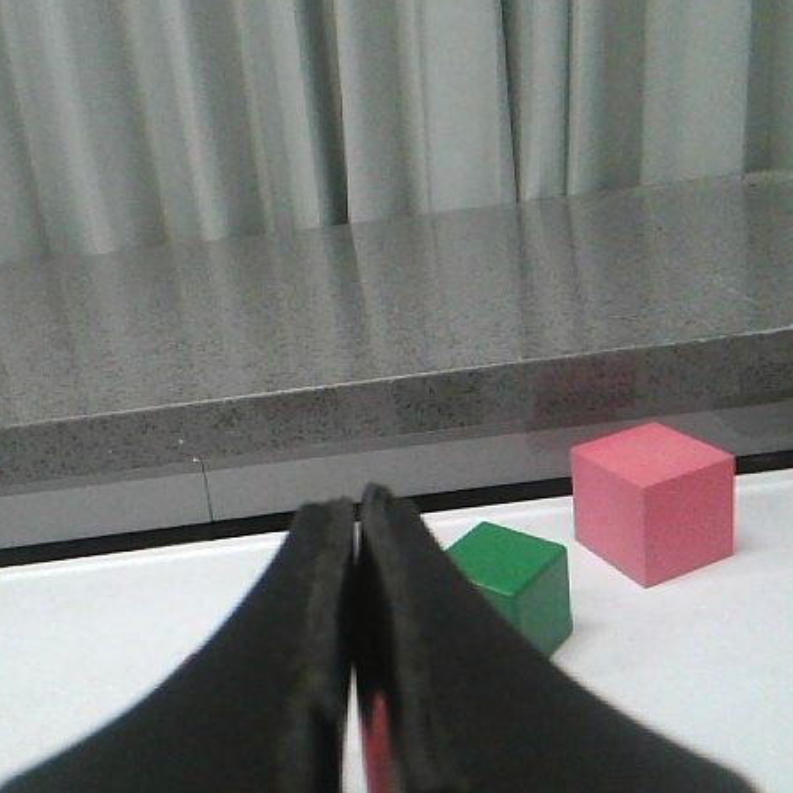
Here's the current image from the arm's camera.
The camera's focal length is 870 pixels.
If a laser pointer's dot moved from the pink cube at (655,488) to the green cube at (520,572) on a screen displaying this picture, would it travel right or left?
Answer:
Left
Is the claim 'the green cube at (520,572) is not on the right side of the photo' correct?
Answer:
No
